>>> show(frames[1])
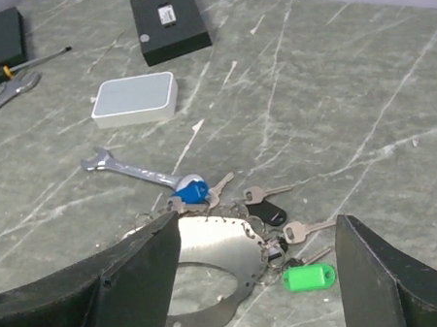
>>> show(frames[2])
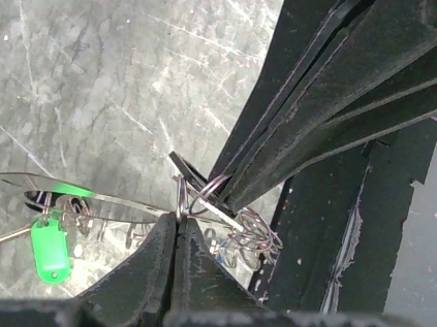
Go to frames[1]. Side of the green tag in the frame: right.
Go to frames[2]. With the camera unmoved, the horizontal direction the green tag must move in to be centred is right.
